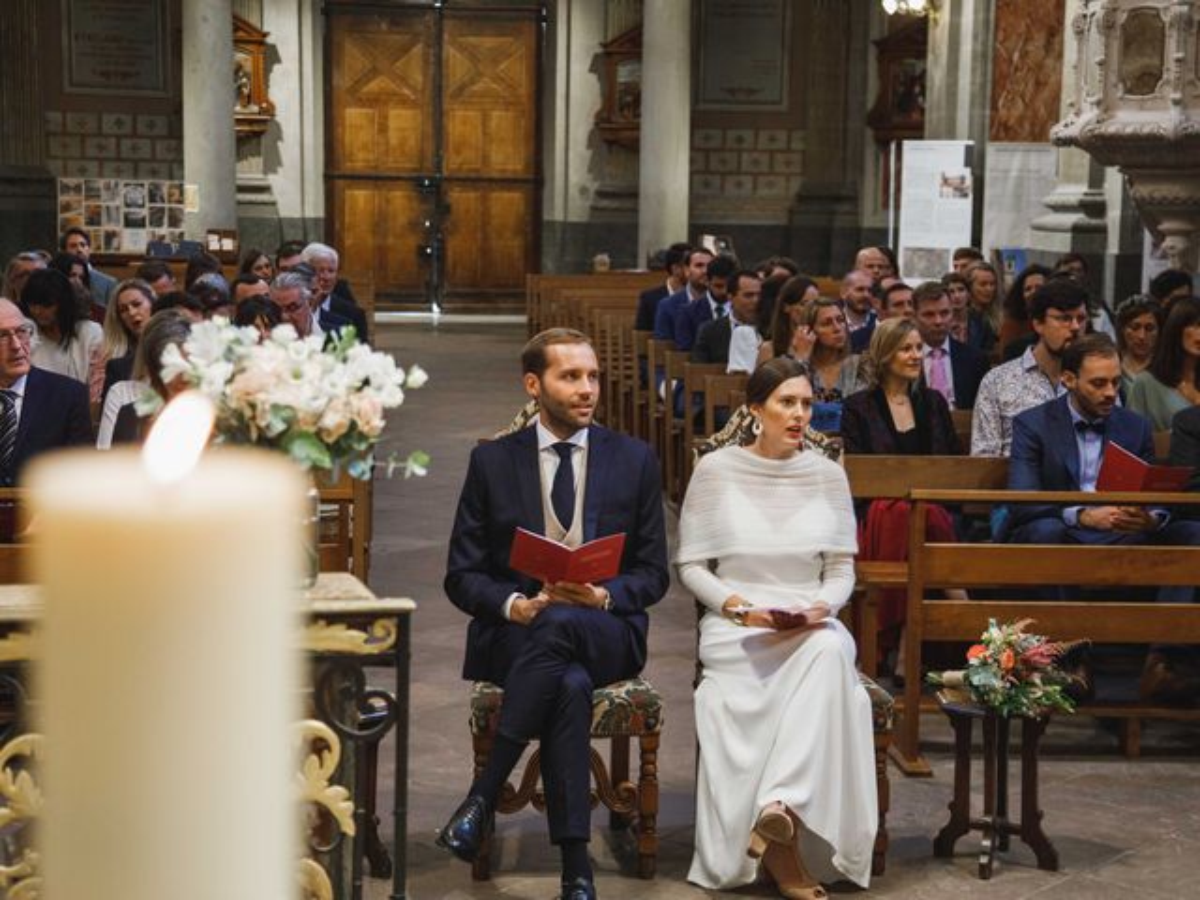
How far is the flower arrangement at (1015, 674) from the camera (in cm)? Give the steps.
Edge pixels: (926, 679), (1083, 680)
Physical span ≈ 37.9 cm
Span in the image = √((1083 − 926)² + (680 − 679)²) = 157 px
Focal length ≈ 1900 px
Depth = focal length × physical span / span in the image = 1900 × 37.9 / 157 = 458.7 cm
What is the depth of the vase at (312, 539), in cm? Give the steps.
Edge pixels: (311, 477), (311, 587)
Physical span ≈ 20.6 cm
Span in the image = 587 − 477 = 110 px
Depth = focal length × physical span / span in the image = 1900 × 20.6 / 110 = 355.8 cm
